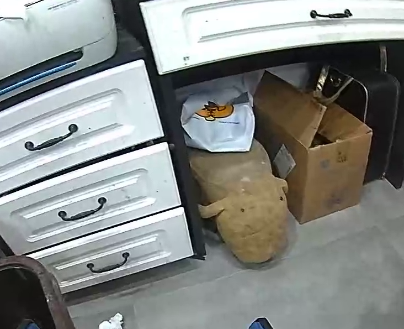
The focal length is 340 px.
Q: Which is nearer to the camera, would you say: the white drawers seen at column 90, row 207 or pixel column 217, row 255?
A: The white drawers seen at column 90, row 207
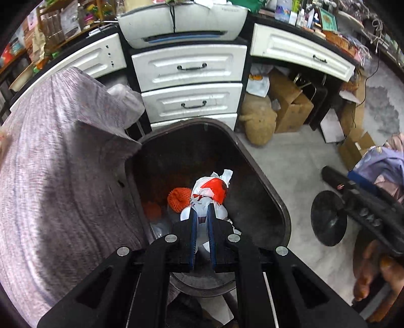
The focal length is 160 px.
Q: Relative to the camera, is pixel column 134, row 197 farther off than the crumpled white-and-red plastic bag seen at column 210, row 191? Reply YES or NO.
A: YES
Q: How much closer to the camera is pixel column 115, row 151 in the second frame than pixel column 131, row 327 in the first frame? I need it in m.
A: 0.599 m
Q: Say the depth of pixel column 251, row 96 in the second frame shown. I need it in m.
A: Roughly 0.792 m
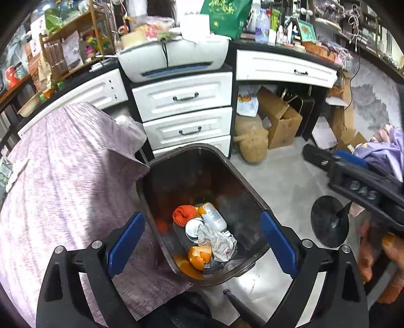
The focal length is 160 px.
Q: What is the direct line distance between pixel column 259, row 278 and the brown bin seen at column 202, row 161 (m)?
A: Roughly 0.649 m
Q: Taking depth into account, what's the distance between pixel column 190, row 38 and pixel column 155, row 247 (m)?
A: Roughly 0.590 m
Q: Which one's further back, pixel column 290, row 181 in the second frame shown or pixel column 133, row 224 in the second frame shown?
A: Pixel column 290, row 181 in the second frame shown
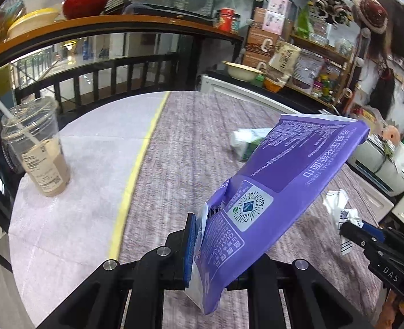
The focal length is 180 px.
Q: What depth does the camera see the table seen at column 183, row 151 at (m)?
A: Roughly 0.310 m
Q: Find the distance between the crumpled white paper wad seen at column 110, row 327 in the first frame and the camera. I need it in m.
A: Roughly 0.768 m
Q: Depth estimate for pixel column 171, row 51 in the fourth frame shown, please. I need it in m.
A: Roughly 1.283 m
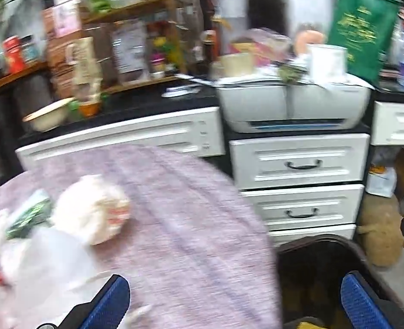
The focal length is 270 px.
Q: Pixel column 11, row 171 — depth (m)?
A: Roughly 1.288 m
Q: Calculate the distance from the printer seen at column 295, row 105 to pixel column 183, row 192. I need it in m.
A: Roughly 0.411 m
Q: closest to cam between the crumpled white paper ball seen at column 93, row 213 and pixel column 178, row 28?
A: The crumpled white paper ball seen at column 93, row 213
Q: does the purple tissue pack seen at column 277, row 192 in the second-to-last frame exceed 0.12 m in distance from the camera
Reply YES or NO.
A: NO
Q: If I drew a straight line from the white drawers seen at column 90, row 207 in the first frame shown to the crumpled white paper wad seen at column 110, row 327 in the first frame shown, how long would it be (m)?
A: Roughly 0.327 m
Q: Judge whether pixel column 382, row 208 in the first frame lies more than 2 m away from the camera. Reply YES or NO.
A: NO
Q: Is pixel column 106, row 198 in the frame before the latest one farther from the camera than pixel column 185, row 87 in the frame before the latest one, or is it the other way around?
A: Pixel column 185, row 87 in the frame before the latest one
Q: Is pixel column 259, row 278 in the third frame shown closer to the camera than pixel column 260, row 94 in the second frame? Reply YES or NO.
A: YES
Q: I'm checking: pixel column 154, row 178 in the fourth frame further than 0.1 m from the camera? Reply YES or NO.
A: YES
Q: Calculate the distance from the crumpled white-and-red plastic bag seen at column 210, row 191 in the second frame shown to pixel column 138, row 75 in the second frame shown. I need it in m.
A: Roughly 0.556 m
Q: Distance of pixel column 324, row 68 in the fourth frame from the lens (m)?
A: Roughly 0.679 m
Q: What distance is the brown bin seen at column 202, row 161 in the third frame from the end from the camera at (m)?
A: Roughly 0.406 m
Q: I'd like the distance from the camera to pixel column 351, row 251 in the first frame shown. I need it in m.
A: Roughly 0.905 m
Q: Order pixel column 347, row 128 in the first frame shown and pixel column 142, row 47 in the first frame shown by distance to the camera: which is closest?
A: Pixel column 142, row 47 in the first frame shown
